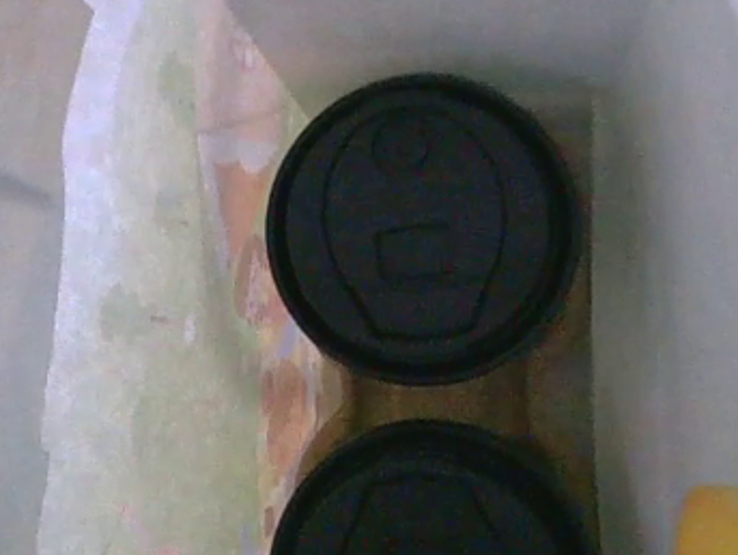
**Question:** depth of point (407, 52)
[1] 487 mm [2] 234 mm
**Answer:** 2

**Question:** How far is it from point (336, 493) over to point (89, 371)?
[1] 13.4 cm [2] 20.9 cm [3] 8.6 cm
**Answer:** 3

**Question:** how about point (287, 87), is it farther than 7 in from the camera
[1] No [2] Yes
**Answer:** 2

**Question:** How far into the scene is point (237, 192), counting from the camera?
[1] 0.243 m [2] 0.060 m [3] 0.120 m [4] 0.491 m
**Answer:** 1

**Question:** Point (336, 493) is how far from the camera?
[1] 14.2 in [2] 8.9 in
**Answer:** 2

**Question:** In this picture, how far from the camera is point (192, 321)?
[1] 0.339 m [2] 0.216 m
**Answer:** 2

